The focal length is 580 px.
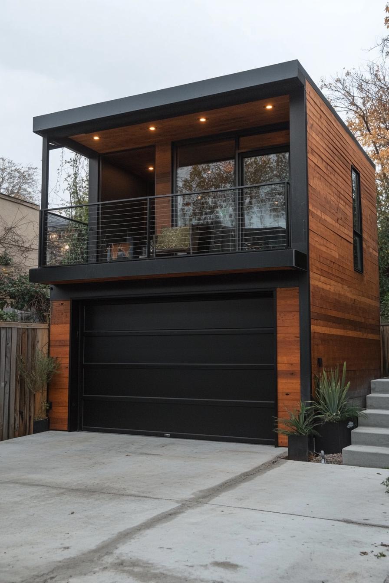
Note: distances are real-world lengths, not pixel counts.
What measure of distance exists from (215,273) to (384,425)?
3054mm

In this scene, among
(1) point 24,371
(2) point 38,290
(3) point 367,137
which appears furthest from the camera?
(3) point 367,137

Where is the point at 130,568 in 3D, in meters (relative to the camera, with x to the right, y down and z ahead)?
(-0.38, 1.66, 3.45)

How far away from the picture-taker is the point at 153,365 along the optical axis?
865cm

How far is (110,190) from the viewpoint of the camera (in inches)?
414

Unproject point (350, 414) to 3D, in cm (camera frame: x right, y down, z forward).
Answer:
(198, 157, 733)

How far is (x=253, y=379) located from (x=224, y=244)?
215 cm

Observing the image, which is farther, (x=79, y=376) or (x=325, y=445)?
(x=79, y=376)

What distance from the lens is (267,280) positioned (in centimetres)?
780

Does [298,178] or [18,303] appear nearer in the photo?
[298,178]

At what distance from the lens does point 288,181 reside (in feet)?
25.3

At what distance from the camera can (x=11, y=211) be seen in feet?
46.8

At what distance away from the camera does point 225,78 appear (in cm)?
781

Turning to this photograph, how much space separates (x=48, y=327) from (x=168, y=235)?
2.46 m

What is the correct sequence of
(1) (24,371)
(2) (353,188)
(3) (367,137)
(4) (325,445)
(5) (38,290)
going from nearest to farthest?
(4) (325,445), (1) (24,371), (2) (353,188), (5) (38,290), (3) (367,137)

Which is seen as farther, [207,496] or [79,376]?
[79,376]

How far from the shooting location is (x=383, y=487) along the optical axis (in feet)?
18.5

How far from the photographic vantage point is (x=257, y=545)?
388 centimetres

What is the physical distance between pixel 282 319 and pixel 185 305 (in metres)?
1.59

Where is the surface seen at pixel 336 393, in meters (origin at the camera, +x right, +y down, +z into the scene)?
(1.80, 1.29, 7.30)

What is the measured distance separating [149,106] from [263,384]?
428cm

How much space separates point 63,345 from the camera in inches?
356

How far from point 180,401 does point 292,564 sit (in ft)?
16.0
